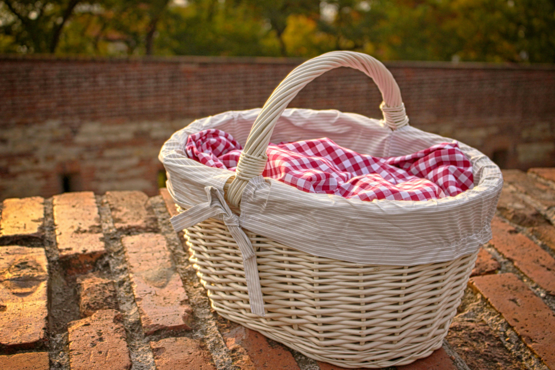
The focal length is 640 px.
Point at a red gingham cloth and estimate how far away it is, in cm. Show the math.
Location: (347, 168)
Edge pixels: (187, 151), (471, 182)
Span in the image = sqrt((471 - 187)**2 + (182 - 151)**2) = 286 px
Actual span ~ 39.5 cm
Depth = focal length * actual span / span in the image = 640 * 39.5 / 286 = 88.4 cm
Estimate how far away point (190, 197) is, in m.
0.778
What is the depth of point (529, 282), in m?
0.932
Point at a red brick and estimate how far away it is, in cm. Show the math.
Location: (156, 284)
Edge pixels: (139, 234), (172, 328)
Span in the image = sqrt((172 - 139)**2 + (328 - 234)**2) = 100 px
Actual span ~ 13.8 cm
Depth = focal length * actual span / span in the image = 640 * 13.8 / 100 = 88.3 cm
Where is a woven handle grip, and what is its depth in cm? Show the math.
Location: (290, 91)
Edge pixels: (227, 192), (382, 64)
Span in the image = sqrt((382 - 227)**2 + (192 - 64)**2) = 201 px
Actual span ~ 22.7 cm
Depth = focal length * actual span / span in the image = 640 * 22.7 / 201 = 72.3 cm
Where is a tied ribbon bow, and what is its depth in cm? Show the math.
Location: (236, 234)
Edge pixels: (204, 188), (265, 315)
Span in the image = sqrt((265 - 204)**2 + (315 - 188)**2) = 141 px
Actual span ~ 16.1 cm
Depth = focal length * actual span / span in the image = 640 * 16.1 / 141 = 73.1 cm
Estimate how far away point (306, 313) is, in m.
0.737
